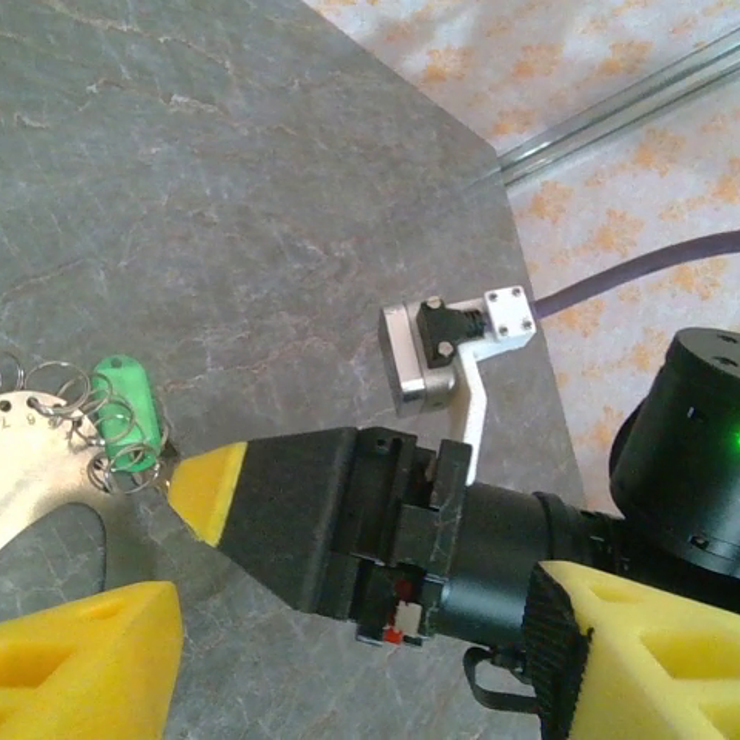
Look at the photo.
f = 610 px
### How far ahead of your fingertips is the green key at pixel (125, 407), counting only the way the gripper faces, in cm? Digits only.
15.2

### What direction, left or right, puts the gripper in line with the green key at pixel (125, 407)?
left

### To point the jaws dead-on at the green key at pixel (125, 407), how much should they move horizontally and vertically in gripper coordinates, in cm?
left 9.6 and down 5.2

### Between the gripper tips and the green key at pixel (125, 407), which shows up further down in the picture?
the gripper tips

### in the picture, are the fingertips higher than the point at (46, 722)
yes

